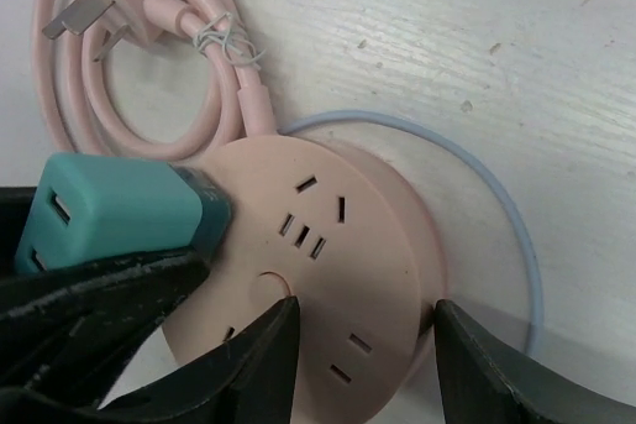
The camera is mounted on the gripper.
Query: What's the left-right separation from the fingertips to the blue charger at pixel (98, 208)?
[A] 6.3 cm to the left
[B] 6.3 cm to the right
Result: [A] 6.3 cm to the left
